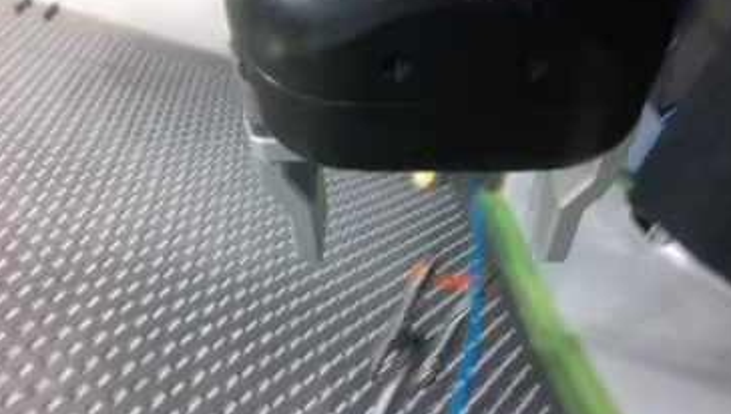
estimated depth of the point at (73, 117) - 57.1 cm
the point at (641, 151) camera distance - 106.2 cm
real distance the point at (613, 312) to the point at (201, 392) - 42.4 cm
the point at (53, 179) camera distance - 48.5 cm
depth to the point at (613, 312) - 60.7 cm
